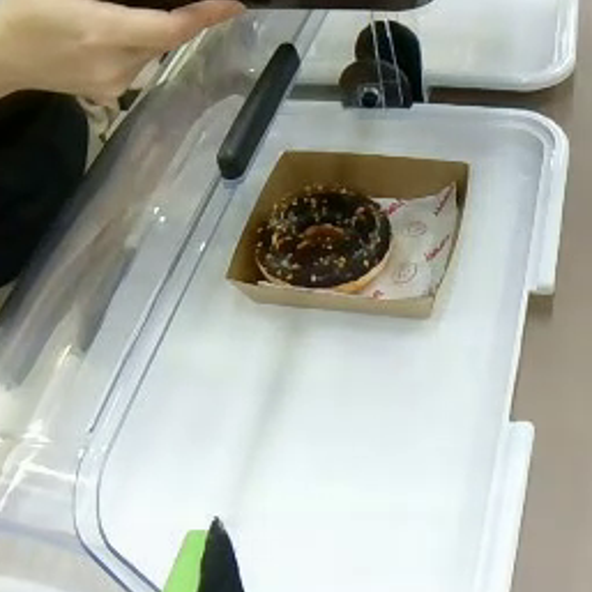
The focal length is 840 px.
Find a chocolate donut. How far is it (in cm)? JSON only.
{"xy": [325, 238], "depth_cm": 56.0}
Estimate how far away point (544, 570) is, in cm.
42.3
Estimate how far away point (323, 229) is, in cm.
56.7
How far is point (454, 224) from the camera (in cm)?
57.3
